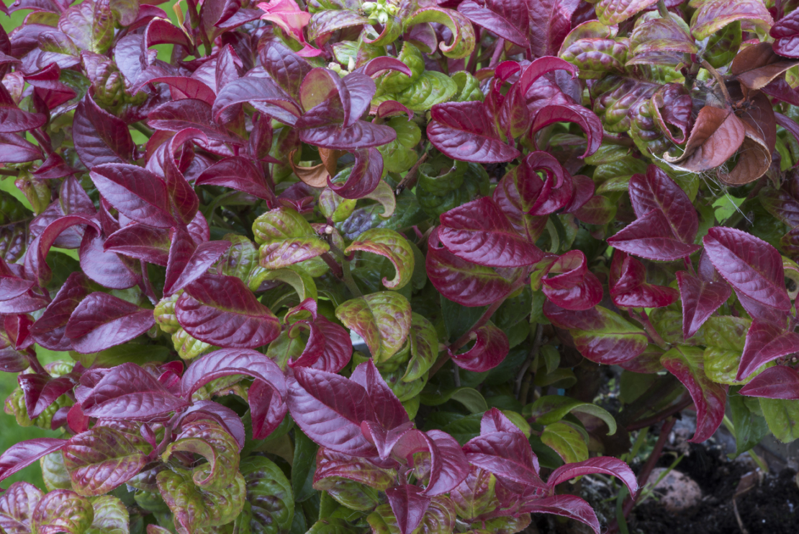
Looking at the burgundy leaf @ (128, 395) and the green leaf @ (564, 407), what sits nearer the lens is the burgundy leaf.
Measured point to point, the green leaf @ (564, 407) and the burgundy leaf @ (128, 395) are 11.7 in apart.
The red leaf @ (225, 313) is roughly 1.5 in across.
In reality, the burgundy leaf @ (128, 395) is 1.1 in wide.
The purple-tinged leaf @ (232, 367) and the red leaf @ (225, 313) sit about 1.6 in from each other.
